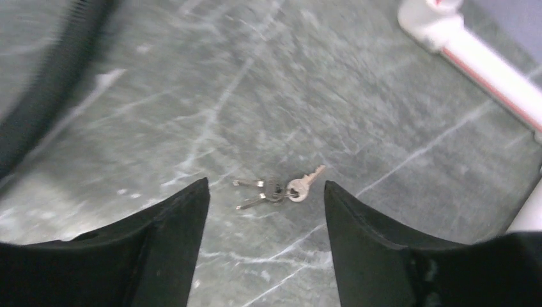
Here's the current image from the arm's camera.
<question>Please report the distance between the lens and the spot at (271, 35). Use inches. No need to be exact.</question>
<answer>9 in</answer>
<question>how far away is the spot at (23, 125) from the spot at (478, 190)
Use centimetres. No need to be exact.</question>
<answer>37 cm</answer>
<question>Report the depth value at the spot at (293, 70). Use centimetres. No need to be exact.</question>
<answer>24 cm</answer>
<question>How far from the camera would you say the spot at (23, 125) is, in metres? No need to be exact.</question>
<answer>0.19 m</answer>
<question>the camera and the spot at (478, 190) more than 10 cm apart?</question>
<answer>Yes</answer>
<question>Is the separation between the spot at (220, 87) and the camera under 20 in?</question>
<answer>Yes</answer>
